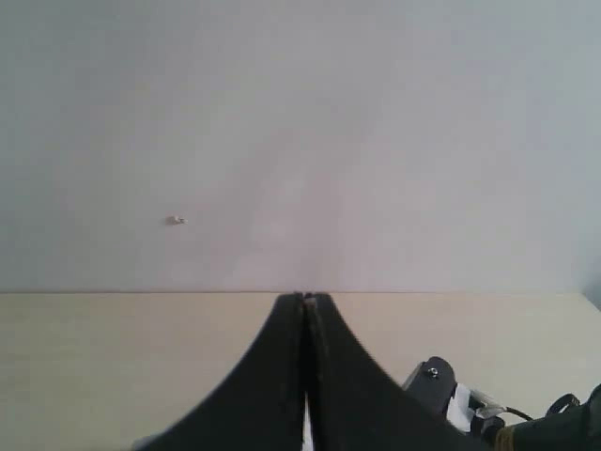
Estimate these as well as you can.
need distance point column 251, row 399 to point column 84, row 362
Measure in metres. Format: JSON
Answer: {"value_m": 0.534}
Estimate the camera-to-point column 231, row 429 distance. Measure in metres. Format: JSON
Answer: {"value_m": 0.063}
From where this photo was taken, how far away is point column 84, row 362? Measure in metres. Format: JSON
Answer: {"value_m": 0.527}
